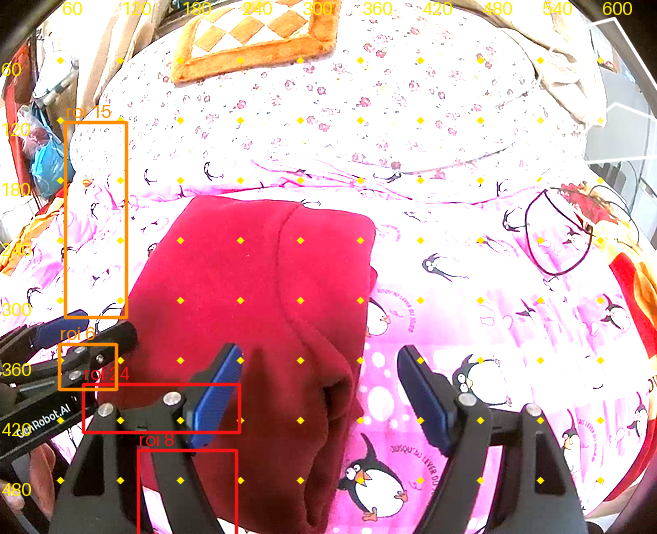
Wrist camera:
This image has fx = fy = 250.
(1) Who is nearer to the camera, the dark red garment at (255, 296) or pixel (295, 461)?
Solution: pixel (295, 461)
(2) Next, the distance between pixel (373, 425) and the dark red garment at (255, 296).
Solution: 11.6 cm
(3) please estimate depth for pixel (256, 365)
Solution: 12.7 cm
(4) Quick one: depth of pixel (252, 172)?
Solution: 42.4 cm
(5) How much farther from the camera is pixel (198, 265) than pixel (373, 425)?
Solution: 3.5 cm
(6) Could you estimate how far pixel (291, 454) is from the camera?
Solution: 9.9 cm
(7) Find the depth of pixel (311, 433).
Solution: 10.4 cm
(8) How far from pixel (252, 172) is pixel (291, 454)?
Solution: 44.3 cm
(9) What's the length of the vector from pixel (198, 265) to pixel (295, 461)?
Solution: 15.1 cm
